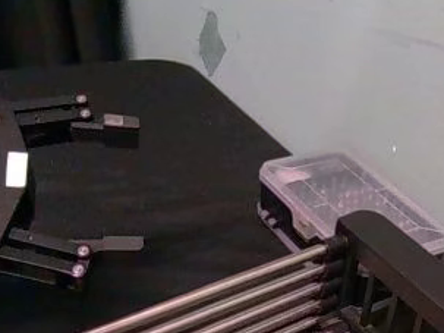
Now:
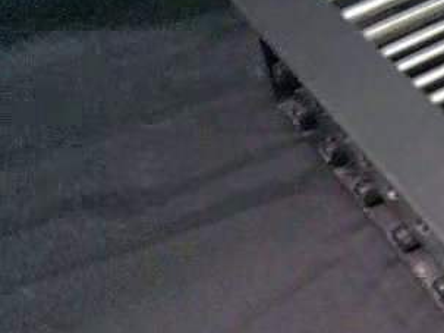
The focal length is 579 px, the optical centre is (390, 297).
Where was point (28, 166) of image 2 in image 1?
out of view
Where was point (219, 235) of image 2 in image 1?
out of view
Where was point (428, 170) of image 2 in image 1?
out of view
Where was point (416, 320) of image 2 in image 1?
out of view
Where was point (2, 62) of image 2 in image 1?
out of view
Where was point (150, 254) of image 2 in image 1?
out of view
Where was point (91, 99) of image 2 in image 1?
out of view
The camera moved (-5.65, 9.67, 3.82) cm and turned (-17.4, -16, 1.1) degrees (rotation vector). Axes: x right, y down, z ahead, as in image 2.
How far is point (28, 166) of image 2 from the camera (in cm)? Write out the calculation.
Same point in image 1: out of view, so can't triangulate
Estimated depth ≈ 31.4 cm
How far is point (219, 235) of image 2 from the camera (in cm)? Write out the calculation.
Same point in image 1: out of view, so can't triangulate
Estimated depth ≈ 27.8 cm
